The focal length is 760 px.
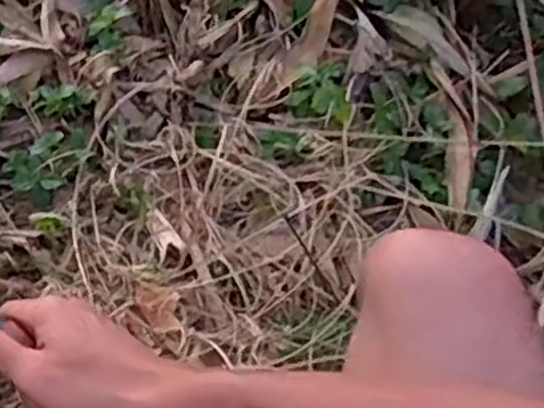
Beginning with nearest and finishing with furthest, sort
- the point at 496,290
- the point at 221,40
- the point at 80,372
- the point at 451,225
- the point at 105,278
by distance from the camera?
the point at 80,372 < the point at 496,290 < the point at 105,278 < the point at 451,225 < the point at 221,40

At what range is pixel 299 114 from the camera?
36.88 inches

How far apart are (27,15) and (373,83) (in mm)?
472

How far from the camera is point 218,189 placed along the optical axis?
3.029 ft

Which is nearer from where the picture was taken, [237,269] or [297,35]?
[237,269]

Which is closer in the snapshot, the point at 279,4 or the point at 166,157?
the point at 166,157

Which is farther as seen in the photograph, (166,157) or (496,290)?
(166,157)

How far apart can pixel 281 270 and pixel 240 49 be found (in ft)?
1.064

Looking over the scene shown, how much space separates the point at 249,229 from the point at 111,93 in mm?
245

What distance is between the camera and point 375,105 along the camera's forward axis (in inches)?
38.26

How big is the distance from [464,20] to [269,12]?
0.883 ft

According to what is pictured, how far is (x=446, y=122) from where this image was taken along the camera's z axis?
966 millimetres

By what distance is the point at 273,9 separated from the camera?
106.5 centimetres

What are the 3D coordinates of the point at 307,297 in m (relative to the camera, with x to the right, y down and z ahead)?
(0.036, 0.100, 0.859)

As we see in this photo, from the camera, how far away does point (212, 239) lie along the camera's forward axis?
34.02 inches

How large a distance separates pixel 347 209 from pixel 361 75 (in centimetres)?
19.4

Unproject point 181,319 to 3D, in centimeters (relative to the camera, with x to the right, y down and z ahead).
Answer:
(-9.7, 12.2, 81.4)

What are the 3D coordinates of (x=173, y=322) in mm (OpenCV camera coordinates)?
(-104, 125, 809)

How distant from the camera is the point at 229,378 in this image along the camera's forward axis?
445mm

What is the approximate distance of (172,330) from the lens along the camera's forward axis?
80.3cm

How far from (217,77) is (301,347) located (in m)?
0.375

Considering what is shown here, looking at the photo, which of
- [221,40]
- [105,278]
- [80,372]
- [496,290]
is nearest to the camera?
[80,372]

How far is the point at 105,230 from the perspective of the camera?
883 mm
